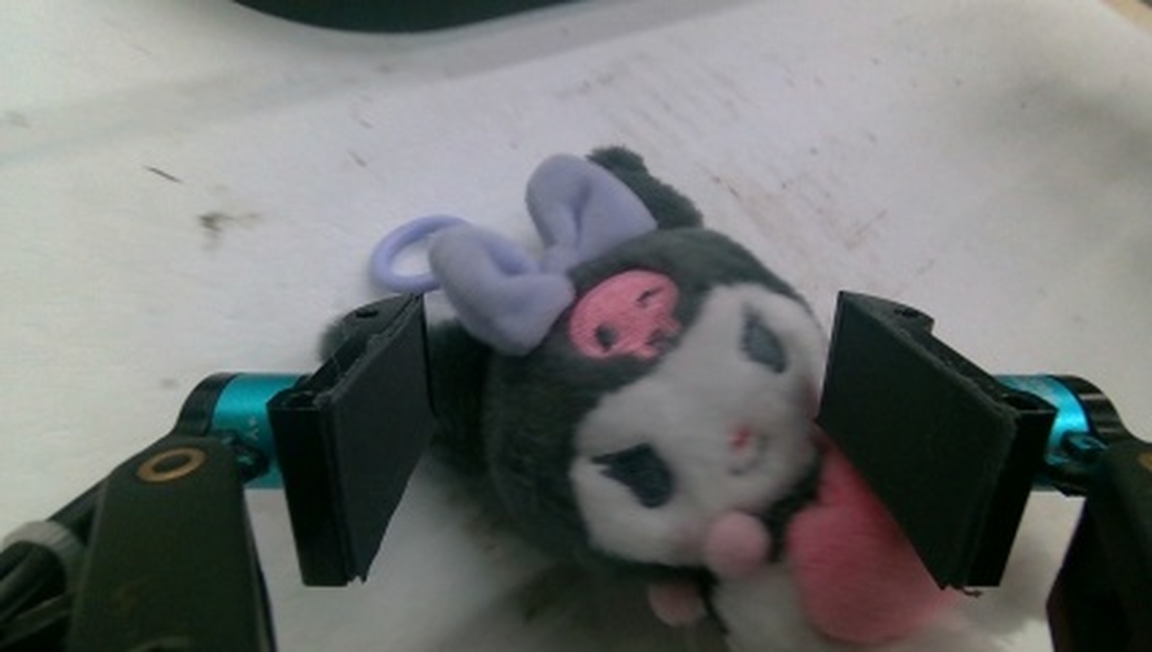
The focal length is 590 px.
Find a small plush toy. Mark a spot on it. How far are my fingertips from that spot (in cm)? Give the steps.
Where the fingertips would meet: at (626, 365), depth ~ 11.4 cm
Small plush toy: at (628, 349), depth ~ 9.7 cm
Ahead = object depth - fingertip depth = 9.7 - 11.4 = -1.7 cm
Right of the fingertips ~ -0.1 cm
Down from the fingertips ~ -0.4 cm
Distance = sqrt(ahead**2 + right**2 + down**2) = sqrt((-1.7)**2 + (-0.1)**2 + (-0.4)**2) = 1.7 cm
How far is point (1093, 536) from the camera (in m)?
0.063
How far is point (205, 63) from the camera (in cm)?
17.1
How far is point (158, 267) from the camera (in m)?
0.137
